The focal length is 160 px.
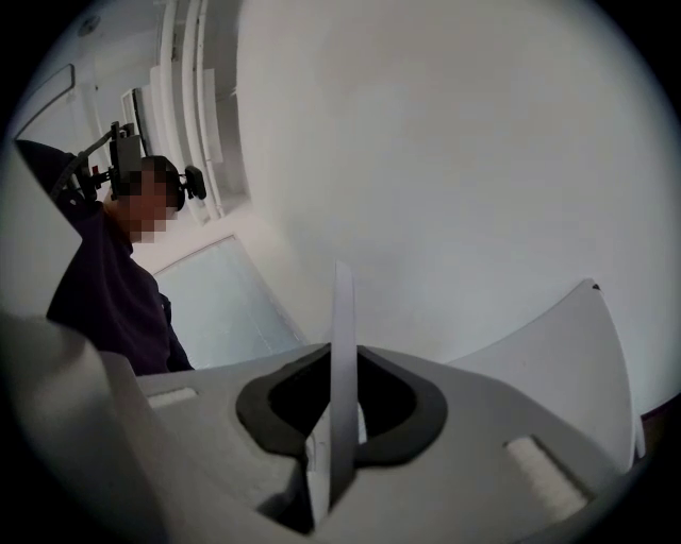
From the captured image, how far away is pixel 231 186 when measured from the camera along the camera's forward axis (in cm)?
114.0

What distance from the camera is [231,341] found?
698 mm

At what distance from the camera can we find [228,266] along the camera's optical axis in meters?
0.95

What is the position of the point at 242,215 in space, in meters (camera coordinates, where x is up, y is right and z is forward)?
(0.504, -0.925, 1.282)

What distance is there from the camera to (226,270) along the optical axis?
3.044 ft

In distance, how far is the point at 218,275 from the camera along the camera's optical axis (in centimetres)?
88.6

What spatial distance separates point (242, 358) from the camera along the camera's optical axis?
66.8 cm

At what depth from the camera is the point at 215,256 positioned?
3.126ft

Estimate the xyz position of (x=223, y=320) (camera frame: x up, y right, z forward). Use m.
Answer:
(-0.277, -0.659, 0.745)

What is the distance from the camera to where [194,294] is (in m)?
0.74

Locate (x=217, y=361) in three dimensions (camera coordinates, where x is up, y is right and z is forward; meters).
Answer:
(-0.453, -0.622, 0.609)

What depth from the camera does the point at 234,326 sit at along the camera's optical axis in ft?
2.46
